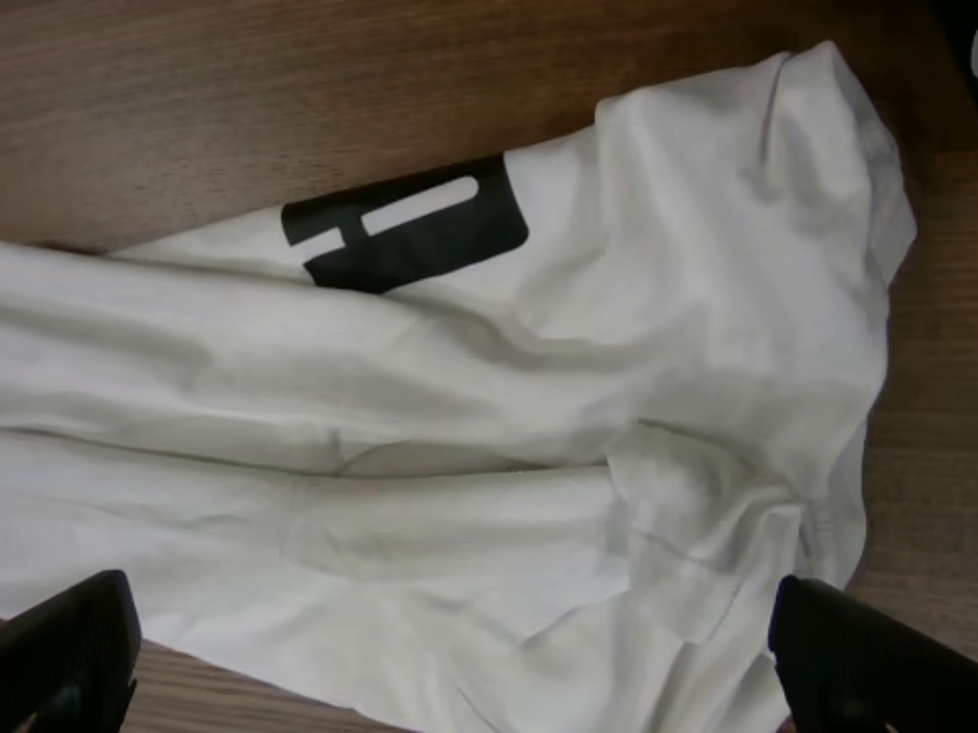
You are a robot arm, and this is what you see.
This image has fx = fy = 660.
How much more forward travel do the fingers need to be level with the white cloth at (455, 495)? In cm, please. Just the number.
11.4
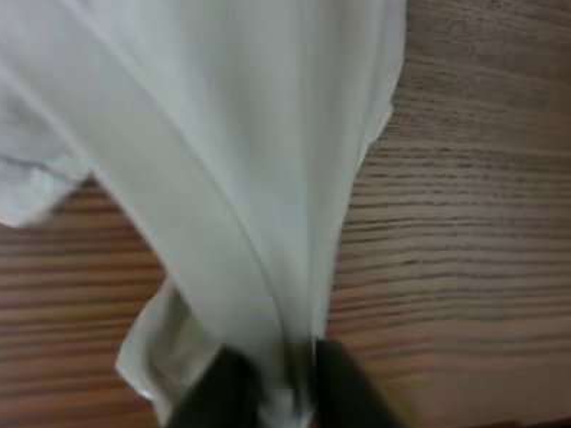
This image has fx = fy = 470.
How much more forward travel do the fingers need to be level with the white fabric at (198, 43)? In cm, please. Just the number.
7.4
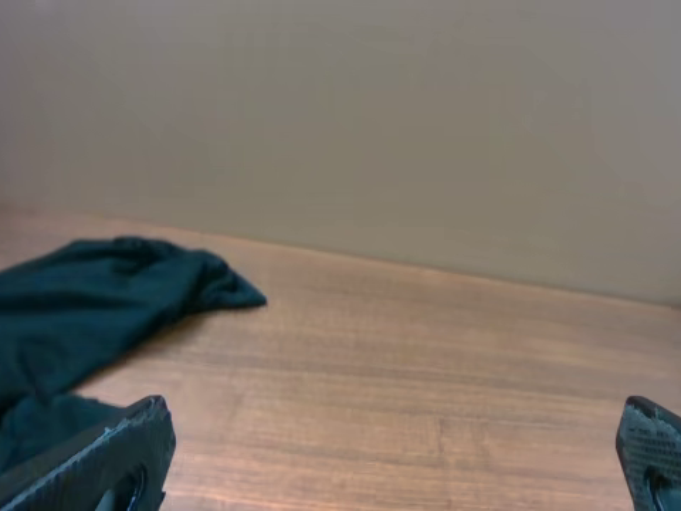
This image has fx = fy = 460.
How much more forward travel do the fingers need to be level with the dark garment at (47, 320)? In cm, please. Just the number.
23.9
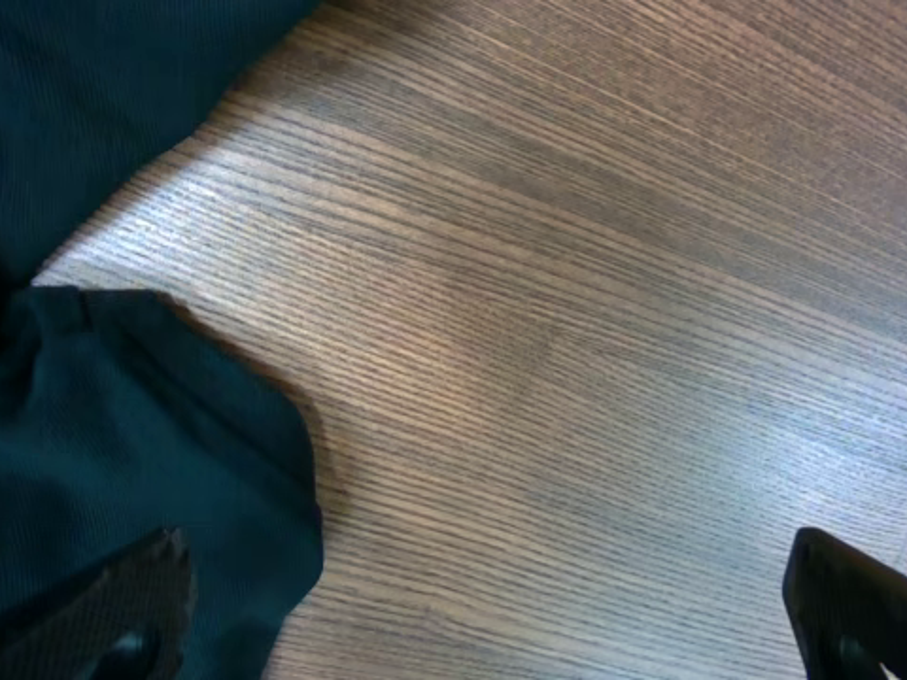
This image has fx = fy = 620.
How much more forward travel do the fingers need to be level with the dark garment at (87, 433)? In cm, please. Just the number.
4.2
